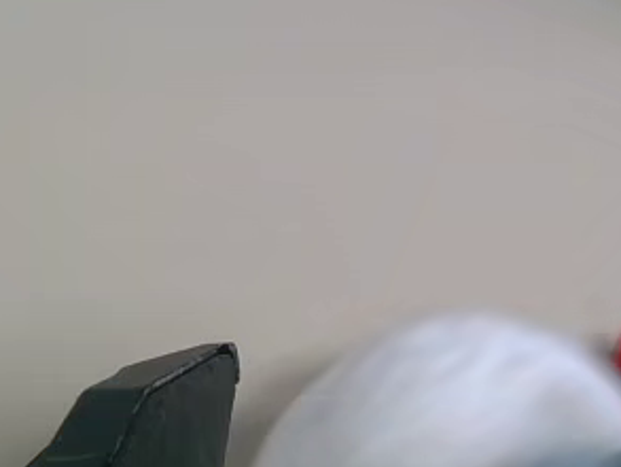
The estimated depth of point (153, 374) from the camera is 9 cm.
Measured point to point, point (170, 368) and point (386, 361) are 6 cm apart.
Point (522, 412) lies at a distance from point (187, 457) of about 6 cm.
